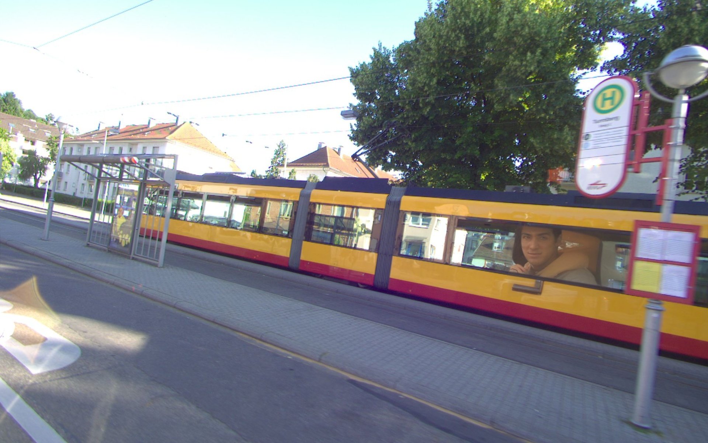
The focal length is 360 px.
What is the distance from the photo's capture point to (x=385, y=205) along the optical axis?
11.1 m

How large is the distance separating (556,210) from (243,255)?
10.5 meters

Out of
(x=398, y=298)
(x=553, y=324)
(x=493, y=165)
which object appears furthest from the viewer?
(x=493, y=165)

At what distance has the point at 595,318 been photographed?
316 inches

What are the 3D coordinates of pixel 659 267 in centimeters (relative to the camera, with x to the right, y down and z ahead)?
(305, 35, 365)

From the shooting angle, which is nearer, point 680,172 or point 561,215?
point 680,172

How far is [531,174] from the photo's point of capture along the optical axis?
14.6 metres

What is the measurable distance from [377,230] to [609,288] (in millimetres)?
5941

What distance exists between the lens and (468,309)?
431 inches

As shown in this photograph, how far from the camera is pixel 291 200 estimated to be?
12991 mm

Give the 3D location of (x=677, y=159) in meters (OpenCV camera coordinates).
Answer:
(3.23, -0.70, 3.65)

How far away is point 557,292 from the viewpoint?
8466 mm

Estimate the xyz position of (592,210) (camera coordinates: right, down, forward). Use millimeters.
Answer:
(5438, -470, 8345)

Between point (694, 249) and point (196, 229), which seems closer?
point (694, 249)

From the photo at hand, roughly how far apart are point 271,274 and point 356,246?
3.88m

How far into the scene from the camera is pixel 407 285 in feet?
34.0

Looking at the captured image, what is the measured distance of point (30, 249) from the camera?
9566 millimetres

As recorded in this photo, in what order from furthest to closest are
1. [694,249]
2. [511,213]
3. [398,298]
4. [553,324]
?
[398,298]
[511,213]
[553,324]
[694,249]

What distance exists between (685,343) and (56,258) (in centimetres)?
1381

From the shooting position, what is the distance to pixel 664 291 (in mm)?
3601

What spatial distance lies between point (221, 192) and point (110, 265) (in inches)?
271

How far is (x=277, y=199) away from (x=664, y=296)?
37.9 feet

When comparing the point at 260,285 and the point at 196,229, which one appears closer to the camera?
the point at 260,285
